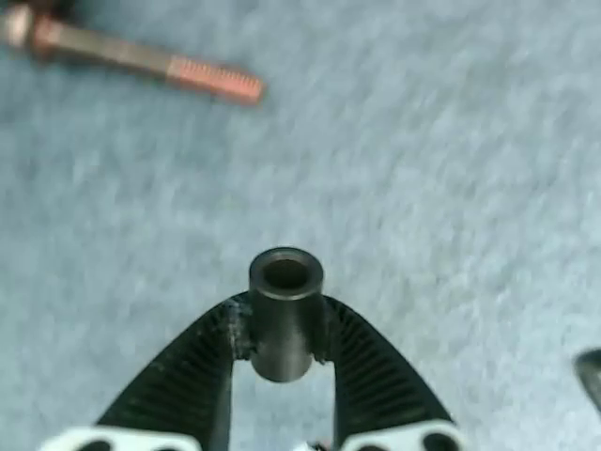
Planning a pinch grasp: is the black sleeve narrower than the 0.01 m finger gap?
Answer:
no
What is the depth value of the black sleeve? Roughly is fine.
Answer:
Somewhere near 0.10 m.
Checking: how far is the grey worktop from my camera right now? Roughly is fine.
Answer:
Looks like 0.17 m.
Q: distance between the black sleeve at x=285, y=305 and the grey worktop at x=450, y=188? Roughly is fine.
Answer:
Close to 0.10 m.
